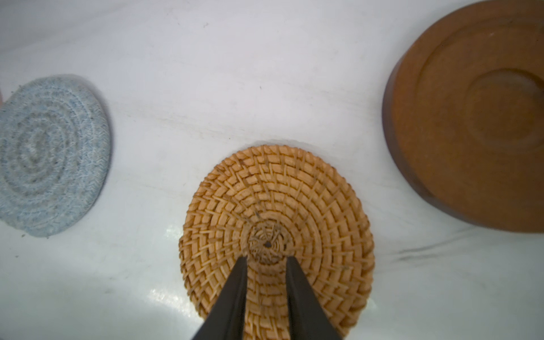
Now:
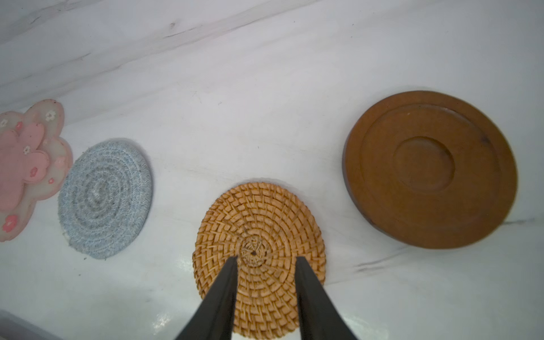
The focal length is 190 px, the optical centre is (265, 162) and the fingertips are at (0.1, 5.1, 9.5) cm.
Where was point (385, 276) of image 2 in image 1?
[438, 266]
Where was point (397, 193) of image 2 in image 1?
[466, 152]
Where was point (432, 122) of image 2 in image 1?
[528, 47]
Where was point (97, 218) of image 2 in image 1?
[34, 182]
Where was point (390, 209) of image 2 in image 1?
[456, 175]
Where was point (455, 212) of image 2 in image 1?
out of view
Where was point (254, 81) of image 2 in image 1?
out of view
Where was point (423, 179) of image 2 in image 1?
[506, 132]
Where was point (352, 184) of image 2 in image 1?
[402, 139]
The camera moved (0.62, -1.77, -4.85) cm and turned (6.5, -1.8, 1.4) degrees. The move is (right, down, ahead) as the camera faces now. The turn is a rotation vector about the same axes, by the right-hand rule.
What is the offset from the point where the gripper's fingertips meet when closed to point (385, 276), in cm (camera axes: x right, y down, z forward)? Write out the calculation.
In image 1: (438, 266)
Lens distortion: small
Without the rotation = (438, 266) rotated by (-6.5, 1.8, -1.4) degrees = (466, 295)
Parallax in x = 466 - 385 = 81 px
Pixels from centre = 466 - 265 = 201 px
Depth = (focal length · move right - pixels from centre · move ahead) / parallax = (190 · 0.62 - 201 · (-4.85)) / 81 = (117.8 - (-974.85)) / 81 = 1092.65 / 81 = 13.5 cm
Right of the camera ≈ 8.5 cm
Down from the camera ≈ 7.5 cm
Offset = (right, down, depth) - fingertips = (8.5, 7.5, 13.5) - (0.1, 5.1, 9.5) = (8.4, 2.4, 4.0) cm
Between the fingers? no
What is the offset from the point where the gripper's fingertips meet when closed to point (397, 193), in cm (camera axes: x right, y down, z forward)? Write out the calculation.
In image 1: (466, 152)
Lens distortion: small
Without the rotation = (466, 152) rotated by (-6.5, 1.8, -1.4) degrees = (479, 168)
Parallax in x = 479 - 397 = 82 px
Pixels from centre = 479 - 265 = 214 px
Depth = (focal length · move right - pixels from centre · move ahead) / parallax = (190 · 0.62 - 214 · (-4.85)) / 82 = (117.8 - (-1037.9)) / 82 = 1155.7 / 82 = 14.1 cm
Right of the camera = (x - centre x) · depth / focal length = (397 - 265) · 14.1 / 190 = 9.8 cm
Down from the camera = (y - centre y) · depth / focal length = (193 - 162) · 14.1 / 190 = 2.3 cm
Offset = (right, down, depth) - fingertips = (9.8, 2.3, 14.1) - (0.1, 5.1, 9.5) = (9.7, -2.8, 4.6) cm
Between the fingers? no
